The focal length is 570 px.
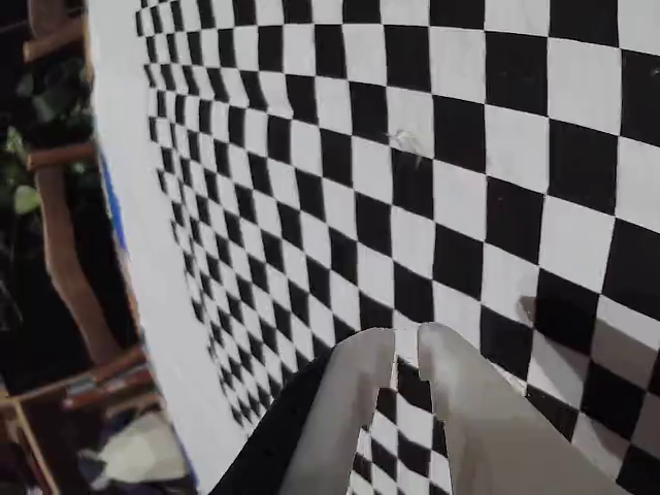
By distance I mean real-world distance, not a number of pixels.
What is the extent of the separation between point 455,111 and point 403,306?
77 mm

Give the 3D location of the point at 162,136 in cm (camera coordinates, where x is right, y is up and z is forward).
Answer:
(-14.5, 7.4, 36.5)

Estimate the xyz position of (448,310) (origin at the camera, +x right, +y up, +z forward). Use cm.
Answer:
(2.5, -2.2, 18.4)

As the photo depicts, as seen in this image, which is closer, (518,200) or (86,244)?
(518,200)

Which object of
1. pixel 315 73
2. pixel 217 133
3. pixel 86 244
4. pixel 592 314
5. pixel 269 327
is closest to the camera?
pixel 592 314

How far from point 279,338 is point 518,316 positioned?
0.575ft

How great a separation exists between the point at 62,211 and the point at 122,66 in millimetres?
464

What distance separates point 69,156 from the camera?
2.431 ft

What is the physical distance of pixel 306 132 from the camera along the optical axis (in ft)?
0.716

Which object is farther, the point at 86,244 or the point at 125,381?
the point at 125,381

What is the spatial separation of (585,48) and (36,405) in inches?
56.96

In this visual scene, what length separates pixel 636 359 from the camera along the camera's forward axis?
0.128 meters

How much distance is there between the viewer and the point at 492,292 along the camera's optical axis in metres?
0.165

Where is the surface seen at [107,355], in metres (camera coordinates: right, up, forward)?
(-0.405, -0.173, 0.769)

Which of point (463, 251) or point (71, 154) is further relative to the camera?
point (71, 154)

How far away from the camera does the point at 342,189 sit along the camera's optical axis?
21.0cm

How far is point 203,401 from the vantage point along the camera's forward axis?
1.678ft

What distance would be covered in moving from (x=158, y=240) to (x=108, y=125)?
142 mm

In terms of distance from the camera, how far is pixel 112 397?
4.142 ft

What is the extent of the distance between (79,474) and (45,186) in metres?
0.914

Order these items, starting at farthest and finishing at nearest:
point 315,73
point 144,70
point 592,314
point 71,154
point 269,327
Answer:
point 71,154
point 144,70
point 269,327
point 315,73
point 592,314

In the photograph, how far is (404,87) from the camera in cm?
16.8

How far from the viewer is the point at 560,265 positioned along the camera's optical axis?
0.464ft
